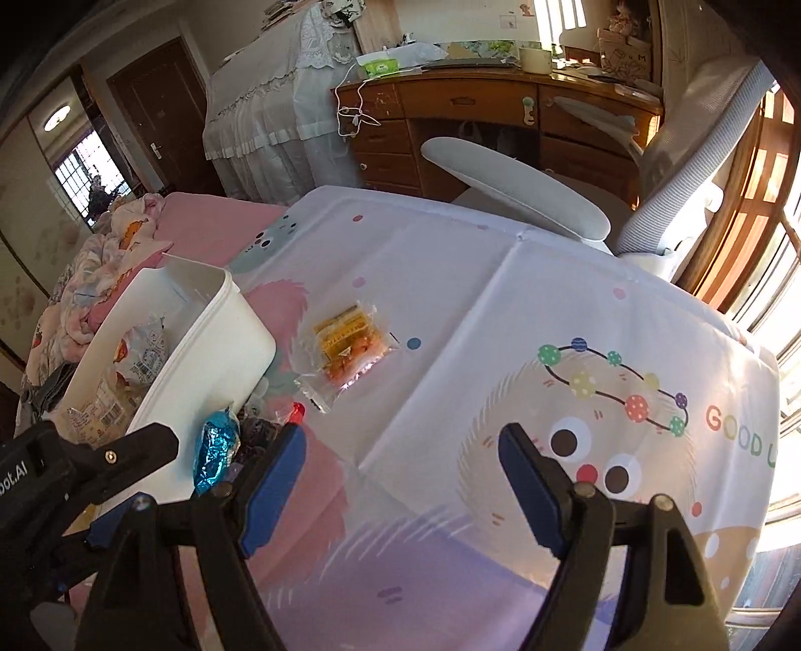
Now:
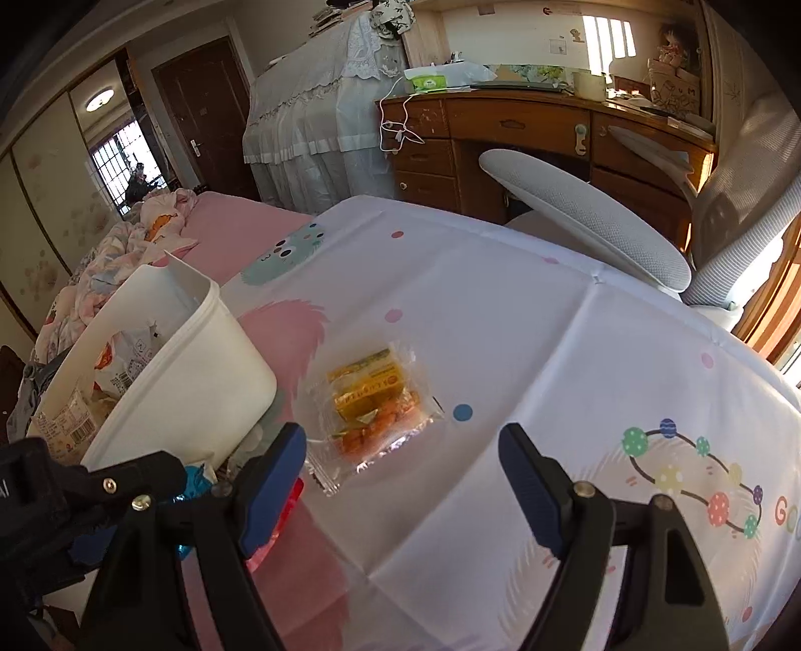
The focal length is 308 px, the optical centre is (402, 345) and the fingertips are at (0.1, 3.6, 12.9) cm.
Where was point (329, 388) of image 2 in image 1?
[316, 337]
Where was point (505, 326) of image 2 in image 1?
[443, 280]
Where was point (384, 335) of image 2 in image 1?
[353, 296]
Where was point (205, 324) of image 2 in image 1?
[222, 304]
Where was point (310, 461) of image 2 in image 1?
[307, 390]
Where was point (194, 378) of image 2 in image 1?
[213, 350]
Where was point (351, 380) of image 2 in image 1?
[331, 329]
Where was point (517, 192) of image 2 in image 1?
[454, 173]
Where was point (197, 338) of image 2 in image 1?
[215, 317]
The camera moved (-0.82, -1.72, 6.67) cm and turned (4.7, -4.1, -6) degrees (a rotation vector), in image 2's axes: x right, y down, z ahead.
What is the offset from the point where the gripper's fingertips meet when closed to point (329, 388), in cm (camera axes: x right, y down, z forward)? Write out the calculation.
Same point in image 1: (316, 337)
Lens distortion: too large to triangulate
Depth ~ 17.2 cm
Right of the camera ~ -4.2 cm
Down from the camera ~ 2.5 cm
Offset = (right, down, depth) - fingertips = (-4.2, 2.5, 17.2) - (0.1, 3.6, 12.9) = (-4.3, -1.1, 4.3) cm
Would closing now pinch that exact spot? no
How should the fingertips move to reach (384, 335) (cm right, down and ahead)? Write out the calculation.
Same point in image 1: (353, 296)
Lens distortion: small
With the camera's turn undone = (353, 296) rotated by (-4.7, 4.1, 6) degrees = (380, 318)
Disparity in y = 318 - 335 = -17 px
Pixels from centre = 318 - 345 = -27 px
Depth = (focal length * move down - pixels from centre * move ahead) / disparity = (308 * (-1.72) - (-27) * 6.67) / (-17) = (-529.76 - (-180.09)) / (-17) = -349.67 / (-17) = 20.6 cm
Right of the camera = (x - centre x) * depth / focal length = (384 - 402) * 20.6 / 308 = -1.2 cm
Down from the camera = (y - centre y) * depth / focal length = (335 - 345) * 20.6 / 308 = -0.7 cm
Offset = (right, down, depth) - fingertips = (-1.2, -0.7, 20.6) - (0.1, 3.6, 12.9) = (-1.3, -4.3, 7.7) cm
Would closing now pinch that exact spot? no
